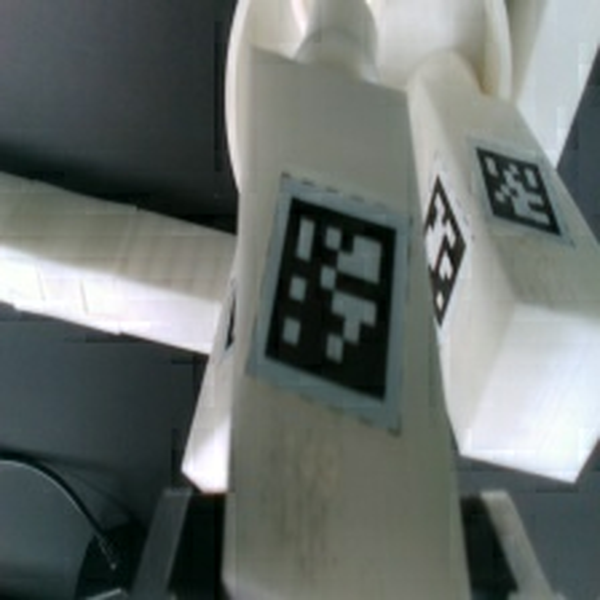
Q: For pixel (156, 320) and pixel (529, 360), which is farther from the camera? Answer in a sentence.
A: Between pixel (156, 320) and pixel (529, 360), the more distant from the lens is pixel (156, 320).
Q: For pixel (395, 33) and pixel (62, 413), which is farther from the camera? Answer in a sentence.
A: Between pixel (395, 33) and pixel (62, 413), the more distant from the lens is pixel (62, 413).
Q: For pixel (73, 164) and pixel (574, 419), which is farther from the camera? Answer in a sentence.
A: Between pixel (73, 164) and pixel (574, 419), the more distant from the lens is pixel (73, 164).
